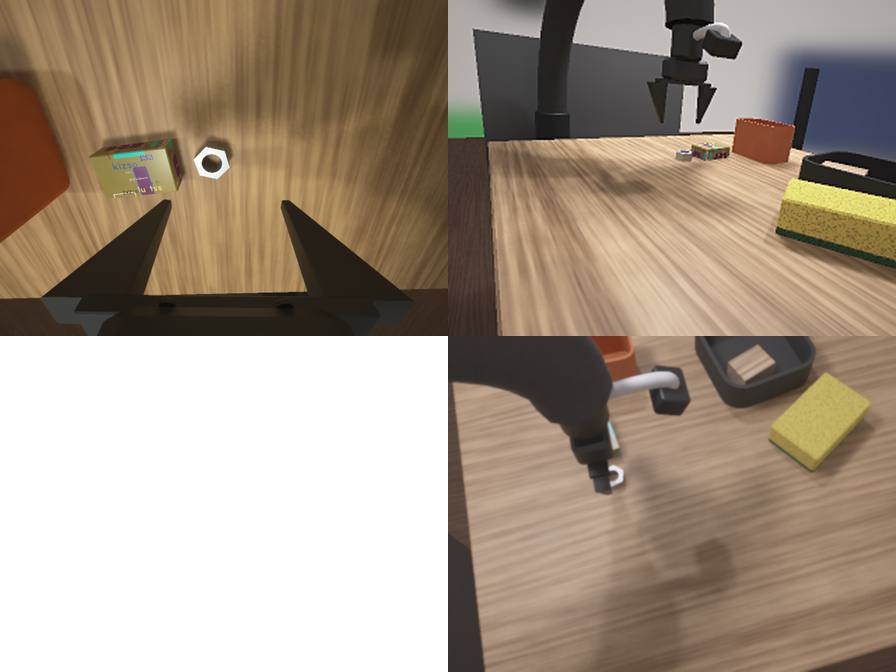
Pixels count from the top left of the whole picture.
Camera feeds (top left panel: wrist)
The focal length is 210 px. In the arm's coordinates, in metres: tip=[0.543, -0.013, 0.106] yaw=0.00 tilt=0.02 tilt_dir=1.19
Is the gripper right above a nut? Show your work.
Nut: at (212, 169)
Where the gripper would land: (225, 168)
Error right in the image ~ -0.011 m
Error up in the image ~ -0.005 m
Image right, in the arm's axes = (cos(yaw), sin(yaw)) = (cos(0.00), sin(0.00)) = (1.000, 0.000)
Image up, in the arm's axes = (-sin(yaw), cos(yaw)) = (0.000, 1.000)
Move = error right * image right + error up * image up = -0.011 * (1.000, 0.000) + (-0.005) * (0.000, 1.000) = (-0.011, -0.005) m
Target = tip + move = (0.543, -0.013) + (-0.011, -0.005) = (0.532, -0.018) m
Distance to move = sqrt((-0.011)**2 + (-0.005)**2) = 0.012 m
Lined up (within 0.02 m)? 0.012 < 0.02, so yes
